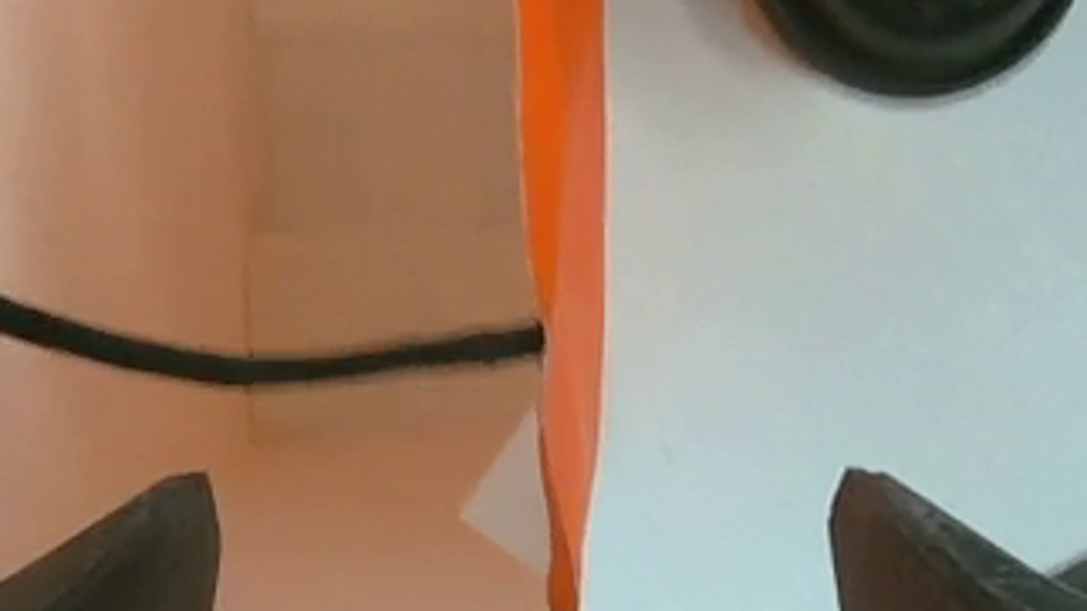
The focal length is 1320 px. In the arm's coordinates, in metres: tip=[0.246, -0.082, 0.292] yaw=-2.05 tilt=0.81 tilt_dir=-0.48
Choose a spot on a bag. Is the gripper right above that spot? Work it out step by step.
Bag: pixel (180, 42)
Where the gripper would land: (527, 336)
Error right in the picture ≈ -0.104 m
Error up in the picture ≈ 0.091 m
Picture right, in the arm's axes = (cos(yaw), sin(yaw)) = (cos(-2.05), sin(-2.05)) = (-0.461, -0.887)
Picture up, in the arm's axes = (-sin(yaw), cos(yaw)) = (0.887, -0.461)
Move = error right * picture right + error up * picture up = -0.104 * (-0.461, -0.887) + 0.091 * (0.887, -0.461) = (0.129, 0.050) m
New position = tip + move = (0.246, -0.082) + (0.129, 0.050) = (0.375, -0.032) m
Distance to move = sqrt(0.129^2 + 0.050^2) = 0.138 m
Lined up (within 0.02 m)? 0.138 >= 0.02, so no
